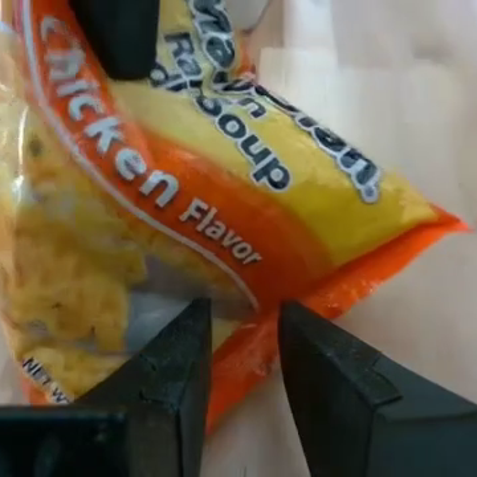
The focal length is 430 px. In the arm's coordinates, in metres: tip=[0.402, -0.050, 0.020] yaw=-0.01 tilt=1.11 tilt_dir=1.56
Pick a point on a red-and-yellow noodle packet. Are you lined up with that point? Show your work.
Red-and-yellow noodle packet: pixel (157, 191)
Where the gripper would land if lowered straight down: (245, 317)
Error right in the picture ≈ -0.019 m
Error up in the picture ≈ 0.005 m
Picture right, in the arm's axes = (cos(yaw), sin(yaw)) = (cos(-0.01), sin(-0.01)) = (1.000, -0.010)
Picture up, in the arm's axes = (-sin(yaw), cos(yaw)) = (0.010, 1.000)
Move = error right · picture right + error up · picture up = -0.019 · (1.000, -0.010) + 0.005 · (0.010, 1.000) = (-0.019, 0.005) m
New position = tip + move = (0.402, -0.050) + (-0.019, 0.005) = (0.383, -0.045) m
Distance to move = √((-0.019)² + 0.005²) = 0.01965 m
Lined up (within 0.02 m)? 0.01965 < 0.02, so yes
